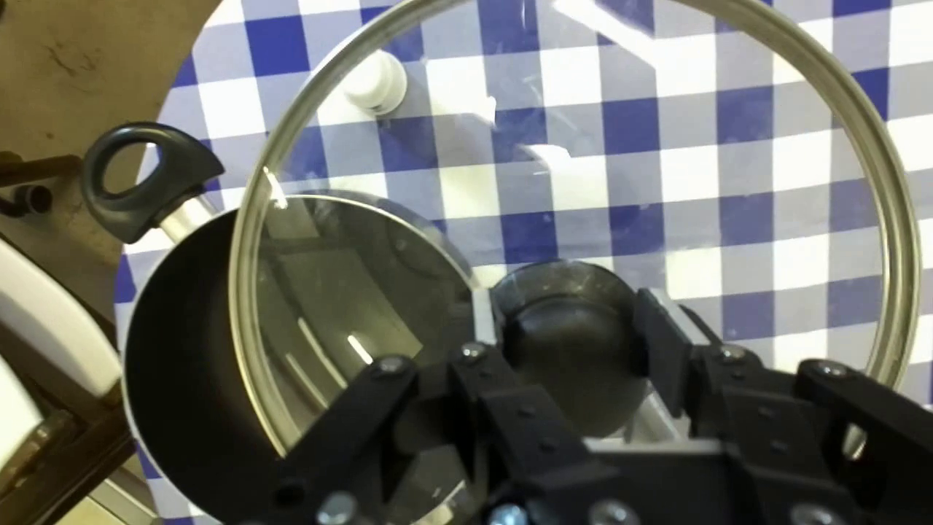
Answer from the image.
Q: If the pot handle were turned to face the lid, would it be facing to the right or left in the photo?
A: Right
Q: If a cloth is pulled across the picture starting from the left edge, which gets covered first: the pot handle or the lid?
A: The pot handle
